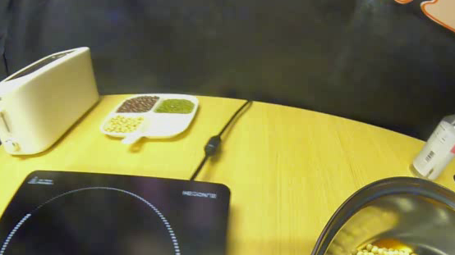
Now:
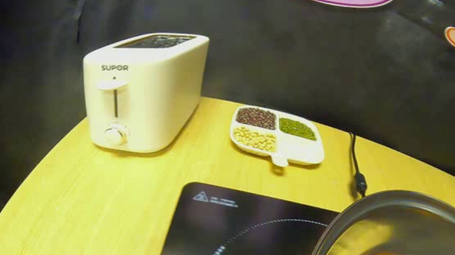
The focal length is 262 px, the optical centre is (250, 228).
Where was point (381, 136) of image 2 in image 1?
[283, 97]
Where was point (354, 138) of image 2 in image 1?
[250, 104]
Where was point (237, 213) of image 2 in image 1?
[51, 189]
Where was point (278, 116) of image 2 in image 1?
[162, 99]
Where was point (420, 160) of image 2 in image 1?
[347, 118]
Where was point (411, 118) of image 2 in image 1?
[315, 72]
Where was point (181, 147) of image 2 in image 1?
[65, 143]
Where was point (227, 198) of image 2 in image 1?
[51, 178]
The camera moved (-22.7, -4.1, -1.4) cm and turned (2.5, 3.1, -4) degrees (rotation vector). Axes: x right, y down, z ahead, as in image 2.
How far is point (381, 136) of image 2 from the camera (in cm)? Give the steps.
Match in image 1: (283, 97)
Lens distortion: too large to triangulate
Estimated depth ≈ 51.2 cm
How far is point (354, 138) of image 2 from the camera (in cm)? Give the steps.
Match in image 1: (250, 104)
Lens distortion: too large to triangulate
Estimated depth ≈ 50.0 cm
